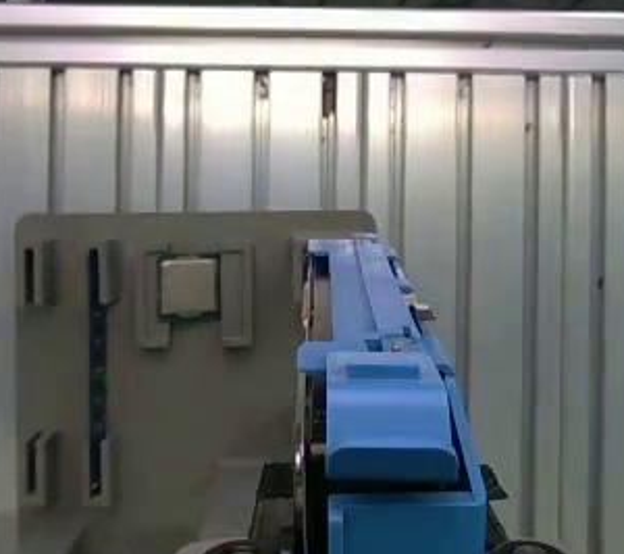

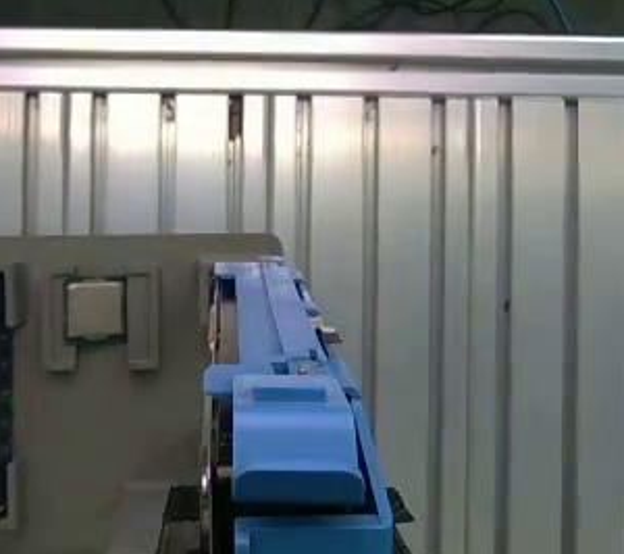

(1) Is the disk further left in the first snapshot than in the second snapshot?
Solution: no
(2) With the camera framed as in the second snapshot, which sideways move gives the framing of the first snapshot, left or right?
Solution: left
